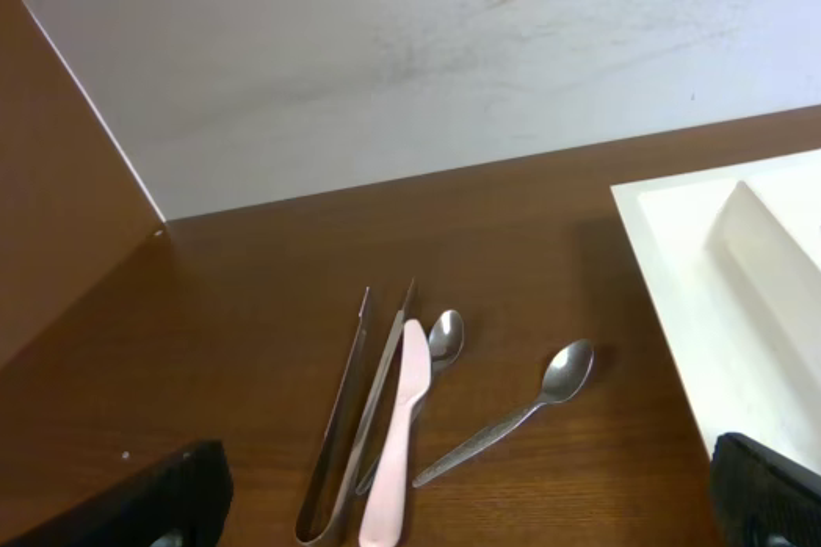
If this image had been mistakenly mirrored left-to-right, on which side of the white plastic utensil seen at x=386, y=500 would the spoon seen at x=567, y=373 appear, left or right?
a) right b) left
b
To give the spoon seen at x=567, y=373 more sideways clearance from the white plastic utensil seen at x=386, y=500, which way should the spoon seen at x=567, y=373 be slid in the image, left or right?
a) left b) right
b
